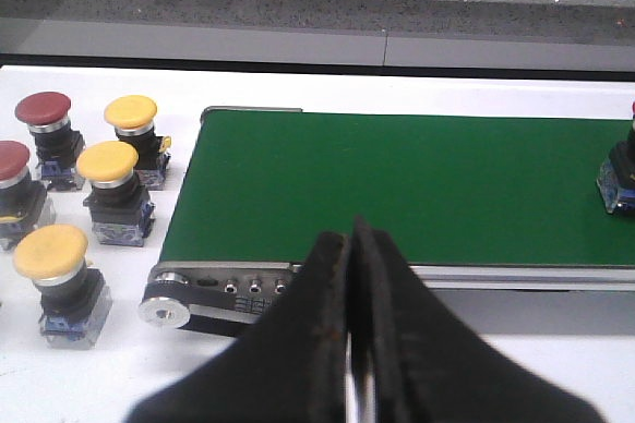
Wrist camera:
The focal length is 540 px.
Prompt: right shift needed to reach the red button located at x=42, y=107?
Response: no

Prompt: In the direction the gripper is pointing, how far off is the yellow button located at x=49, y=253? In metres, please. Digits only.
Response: 0.170

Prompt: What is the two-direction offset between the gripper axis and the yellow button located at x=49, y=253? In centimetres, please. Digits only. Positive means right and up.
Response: [-16.7, -9.3]

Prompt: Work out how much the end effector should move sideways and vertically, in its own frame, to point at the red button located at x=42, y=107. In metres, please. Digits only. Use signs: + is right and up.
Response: [-0.226, -0.044]

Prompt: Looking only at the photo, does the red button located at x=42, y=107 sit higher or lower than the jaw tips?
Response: higher

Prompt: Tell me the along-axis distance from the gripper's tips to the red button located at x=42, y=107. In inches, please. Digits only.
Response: 11.6

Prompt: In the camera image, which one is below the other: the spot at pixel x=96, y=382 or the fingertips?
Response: the spot at pixel x=96, y=382

